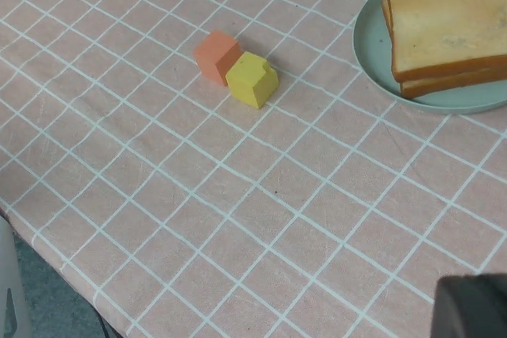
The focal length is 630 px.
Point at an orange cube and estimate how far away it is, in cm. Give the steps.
Pixel: (216, 54)
Endpoints: (206, 76), (227, 34)
Apparent span = √((227 - 206)² + (76 - 34)²) = 47 px
Actual span ≈ 4.7 cm
Distance = focal length × actual span / apparent span = 630 × 4.7 / 47 = 63.0 cm
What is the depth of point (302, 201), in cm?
56.1
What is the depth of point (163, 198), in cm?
59.9
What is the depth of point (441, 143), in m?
0.56
